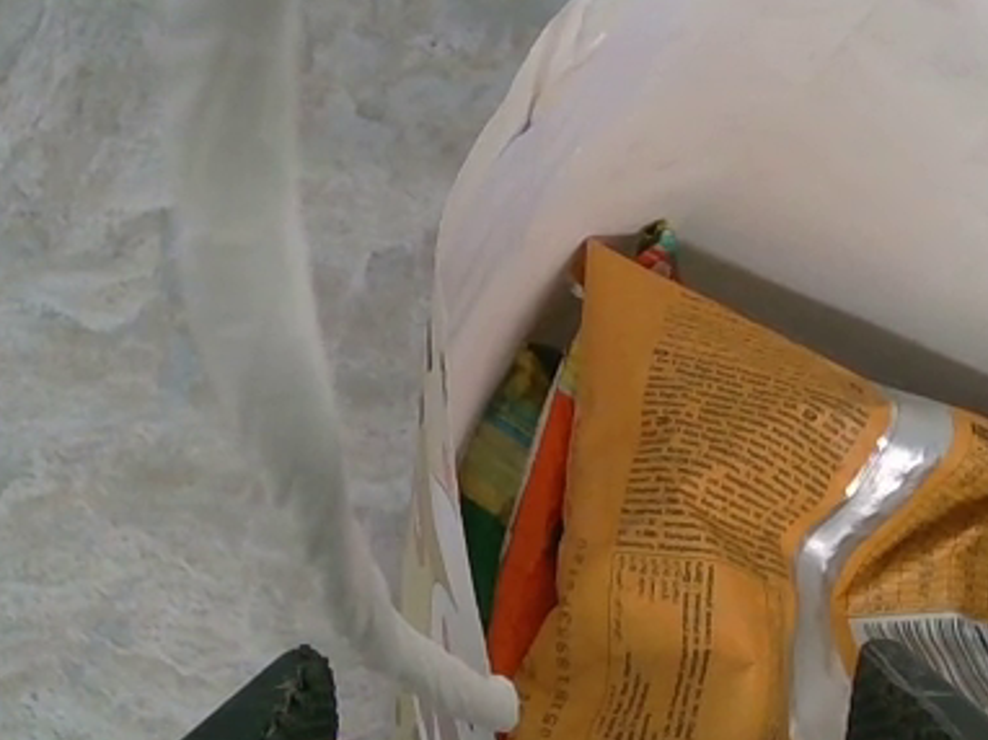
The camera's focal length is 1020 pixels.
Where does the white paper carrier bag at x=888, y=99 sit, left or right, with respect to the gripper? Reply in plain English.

Horizontally, the white paper carrier bag at x=888, y=99 is offset from the gripper to the right.

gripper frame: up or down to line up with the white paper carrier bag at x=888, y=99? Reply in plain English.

To aim directly at the white paper carrier bag at x=888, y=99, the end effector must shift, in its own frame, up.

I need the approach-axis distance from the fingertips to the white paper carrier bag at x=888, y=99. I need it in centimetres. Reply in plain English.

The gripper's remaining advance to be level with the white paper carrier bag at x=888, y=99 is 11.2 cm.

